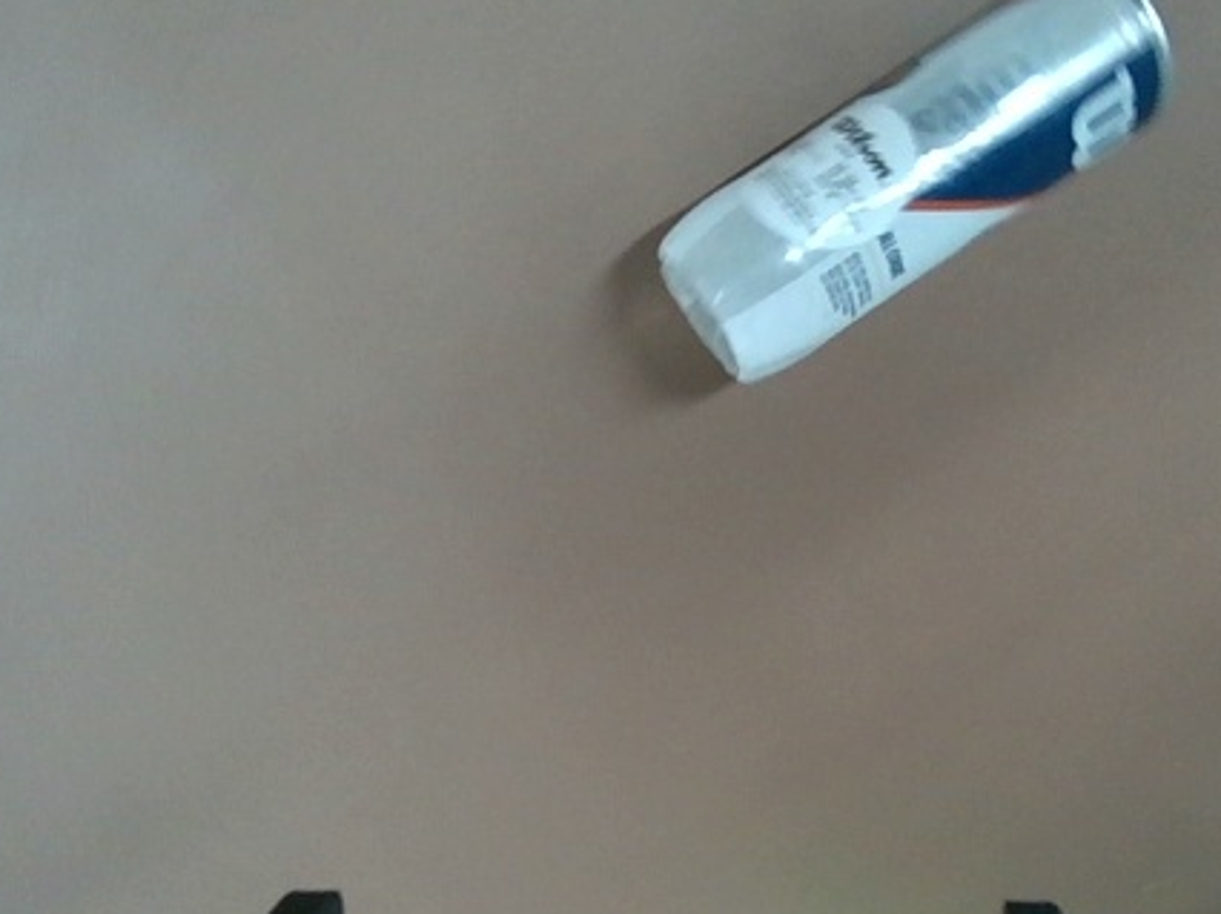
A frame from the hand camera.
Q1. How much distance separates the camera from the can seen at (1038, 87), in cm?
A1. It's roughly 43.0 cm from the lens.

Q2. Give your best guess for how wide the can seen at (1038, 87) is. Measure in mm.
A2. 71 mm, roughly.

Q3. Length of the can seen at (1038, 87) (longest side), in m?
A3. It's about 0.220 m long.

